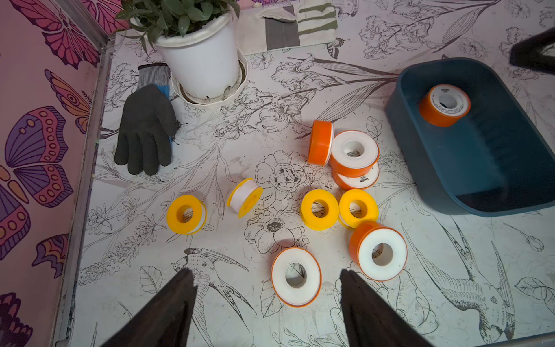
Prompt: If the image were rotated 180 degrees, which side would the sealing tape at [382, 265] be on, left or right?
(A) left
(B) right
Response: (A) left

Prompt: Is the sealing tape neither left of the centre nor in the exact middle of the photo?
(A) yes
(B) no
Response: (A) yes

